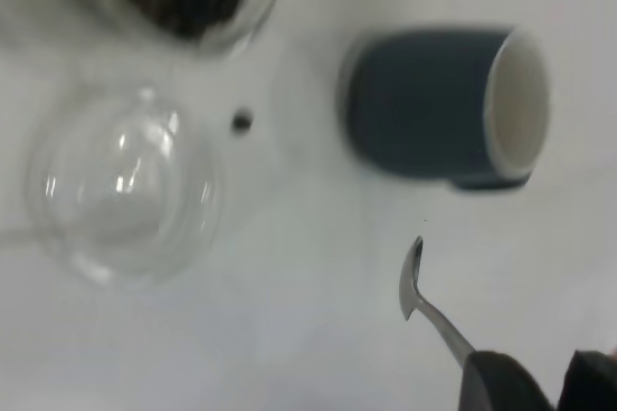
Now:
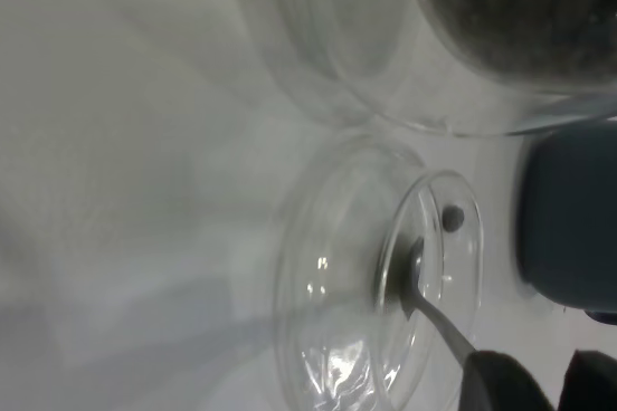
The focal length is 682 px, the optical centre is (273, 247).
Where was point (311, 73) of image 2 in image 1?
[49, 51]
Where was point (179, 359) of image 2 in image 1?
out of view
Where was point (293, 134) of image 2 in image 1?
[43, 95]
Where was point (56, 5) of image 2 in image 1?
out of view
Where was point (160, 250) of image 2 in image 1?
out of view
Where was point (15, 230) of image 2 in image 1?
out of view
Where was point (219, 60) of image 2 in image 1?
out of view
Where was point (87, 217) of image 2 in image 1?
out of view
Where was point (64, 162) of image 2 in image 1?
out of view
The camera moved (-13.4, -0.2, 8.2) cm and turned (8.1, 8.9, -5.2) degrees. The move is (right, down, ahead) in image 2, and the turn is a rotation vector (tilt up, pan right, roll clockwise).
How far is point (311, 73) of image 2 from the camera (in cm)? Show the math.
Same point in image 1: (49, 51)
Lens distortion: small
Corrected for the turn = (49, 51) rotated by (-8.1, -8.9, 5.2) degrees = (-50, 118)
Shift in x = -50 - 311 = -361 px
Pixels from centre = -50 - 273 = -323 px
Depth = (focal length × move right - pixels from centre × move ahead) / shift = (682 × (-13.4) - (-323) × 8.2) / (-361) = (-9138.8 - (-2648.6)) / (-361) = -6490.2 / (-361) = 18.0 cm
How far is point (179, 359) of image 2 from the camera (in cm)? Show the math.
Same point in image 1: out of view, so can't triangulate
Depth ≈ 15.5 cm
